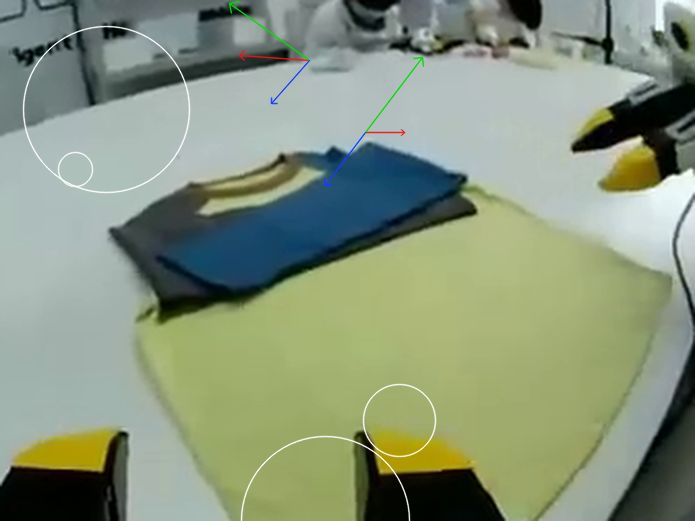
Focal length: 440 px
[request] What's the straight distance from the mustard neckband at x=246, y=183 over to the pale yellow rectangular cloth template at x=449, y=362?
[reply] approx. 307 mm
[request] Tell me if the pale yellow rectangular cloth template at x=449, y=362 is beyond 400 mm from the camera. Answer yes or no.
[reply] no
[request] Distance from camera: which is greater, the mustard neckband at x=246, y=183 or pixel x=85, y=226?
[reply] the mustard neckband at x=246, y=183
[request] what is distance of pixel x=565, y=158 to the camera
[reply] approx. 548 mm
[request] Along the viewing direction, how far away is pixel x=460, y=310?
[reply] approx. 295 mm
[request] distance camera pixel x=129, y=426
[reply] approx. 205 mm
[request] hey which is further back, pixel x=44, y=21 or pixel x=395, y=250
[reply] pixel x=44, y=21
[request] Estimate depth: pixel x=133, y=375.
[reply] approx. 237 mm
